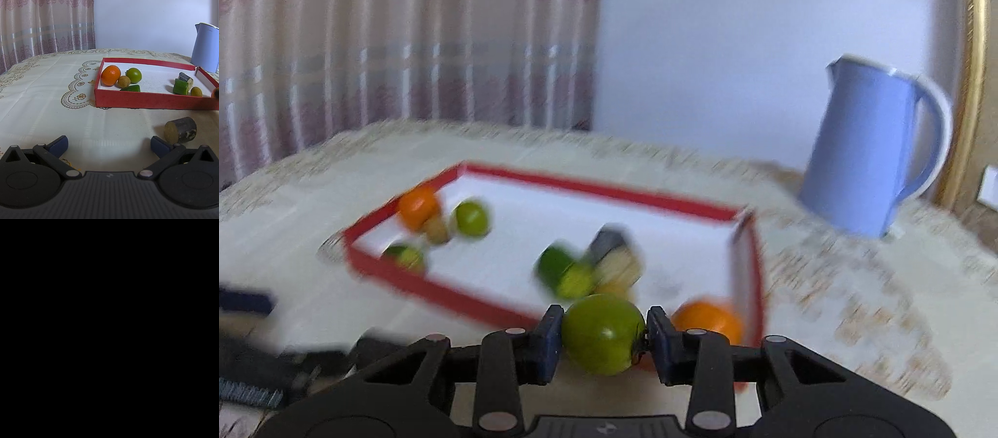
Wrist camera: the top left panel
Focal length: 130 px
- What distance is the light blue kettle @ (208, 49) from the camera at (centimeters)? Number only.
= 39.0
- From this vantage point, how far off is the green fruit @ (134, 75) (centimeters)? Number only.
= 26.2
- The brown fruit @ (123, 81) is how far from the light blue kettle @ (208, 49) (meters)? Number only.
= 0.495
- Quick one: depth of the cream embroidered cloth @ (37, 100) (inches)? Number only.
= 9.0
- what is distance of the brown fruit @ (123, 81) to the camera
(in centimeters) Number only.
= 24.7
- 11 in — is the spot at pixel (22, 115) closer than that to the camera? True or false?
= True
